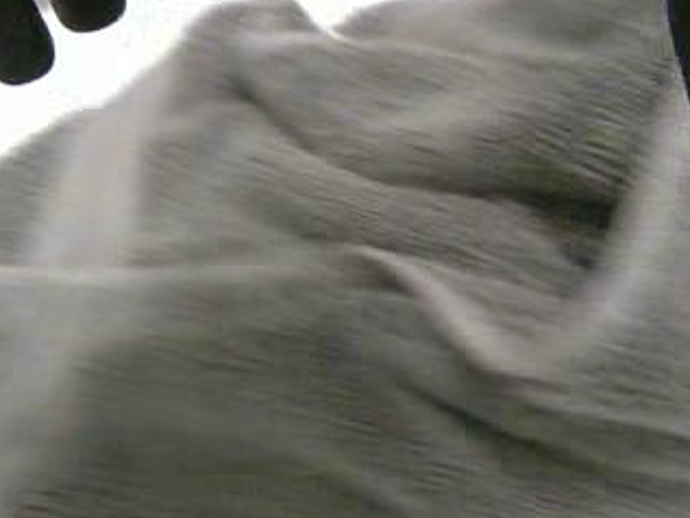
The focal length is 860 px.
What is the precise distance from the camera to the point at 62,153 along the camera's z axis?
12.21 inches

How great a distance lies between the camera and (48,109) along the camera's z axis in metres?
0.434

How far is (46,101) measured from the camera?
44.5 cm

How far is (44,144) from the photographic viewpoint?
313mm
